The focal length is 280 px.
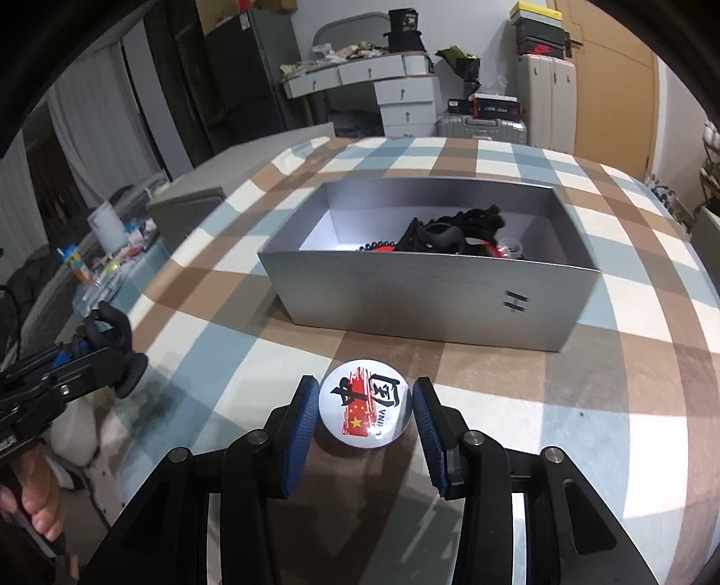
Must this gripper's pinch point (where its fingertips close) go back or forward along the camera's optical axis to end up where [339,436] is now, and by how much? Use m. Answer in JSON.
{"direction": "back", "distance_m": 0.022}

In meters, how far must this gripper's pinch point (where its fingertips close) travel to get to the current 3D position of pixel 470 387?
0.056

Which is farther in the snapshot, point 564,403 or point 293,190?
point 293,190

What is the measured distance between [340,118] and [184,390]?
2.038 m

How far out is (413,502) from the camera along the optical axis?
105 mm

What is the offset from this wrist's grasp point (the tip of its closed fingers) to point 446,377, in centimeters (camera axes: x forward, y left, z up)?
(1.7, -4.2, 0.0)

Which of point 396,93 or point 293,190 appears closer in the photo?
point 293,190

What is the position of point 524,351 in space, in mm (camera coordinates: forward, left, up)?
(146, -94, -24)

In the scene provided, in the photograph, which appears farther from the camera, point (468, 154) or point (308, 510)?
point (468, 154)

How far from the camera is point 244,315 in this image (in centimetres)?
21.0

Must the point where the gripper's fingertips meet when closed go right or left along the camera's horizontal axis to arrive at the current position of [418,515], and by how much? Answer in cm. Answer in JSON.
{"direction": "right", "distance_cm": 2.2}

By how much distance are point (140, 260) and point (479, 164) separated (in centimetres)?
87.8

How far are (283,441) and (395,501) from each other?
70mm

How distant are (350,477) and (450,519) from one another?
0.173 feet

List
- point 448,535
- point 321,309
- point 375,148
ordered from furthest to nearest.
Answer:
point 375,148 → point 321,309 → point 448,535

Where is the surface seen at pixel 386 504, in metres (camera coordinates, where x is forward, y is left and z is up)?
(0.107, -0.009, -0.089)

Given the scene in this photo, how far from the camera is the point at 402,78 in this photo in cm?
114.4

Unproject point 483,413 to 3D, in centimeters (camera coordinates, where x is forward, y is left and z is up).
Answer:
(12.8, -6.0, -5.2)

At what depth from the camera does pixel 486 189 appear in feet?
0.560

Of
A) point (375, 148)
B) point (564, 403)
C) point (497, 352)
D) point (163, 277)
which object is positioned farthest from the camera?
point (375, 148)

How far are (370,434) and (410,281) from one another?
0.239 ft

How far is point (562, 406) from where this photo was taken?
0.117 meters

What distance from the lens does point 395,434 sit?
0.366 feet

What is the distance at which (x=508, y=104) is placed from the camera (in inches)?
35.53

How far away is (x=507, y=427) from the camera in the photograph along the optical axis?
0.120 meters

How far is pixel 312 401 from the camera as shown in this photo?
10.5cm

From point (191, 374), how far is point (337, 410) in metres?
0.139
